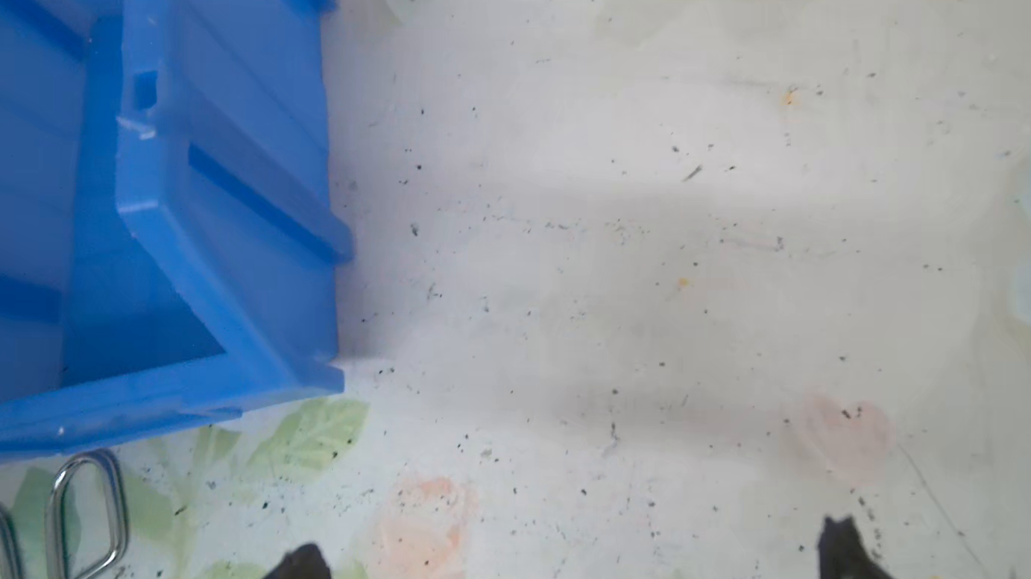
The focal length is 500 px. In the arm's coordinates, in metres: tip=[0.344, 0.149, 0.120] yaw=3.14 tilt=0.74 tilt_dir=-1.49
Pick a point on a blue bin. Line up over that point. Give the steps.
Blue bin: pixel (112, 243)
Spot straight below the gripper: (591, 495)
Offset right in the picture ~ -0.227 m
Offset up in the picture ~ 0.107 m
Picture right, in the arm's axes = (cos(yaw), sin(yaw)) = (cos(3.14), sin(3.14)) = (-1.000, 0.002)
Picture up, in the arm's axes = (-sin(yaw), cos(yaw)) = (-0.002, -1.000)
Move = offset right * picture right + offset up * picture up = -0.227 * (-1.000, 0.002) + 0.107 * (-0.002, -1.000) = (0.227, -0.107) m
Goal = tip + move = (0.344, 0.149) + (0.227, -0.107) = (0.571, 0.042) m
Distance to move = sqrt(0.227**2 + (-0.107)**2) = 0.251 m
Already lined up (within 0.02 m)? 0.251 >= 0.02, so no
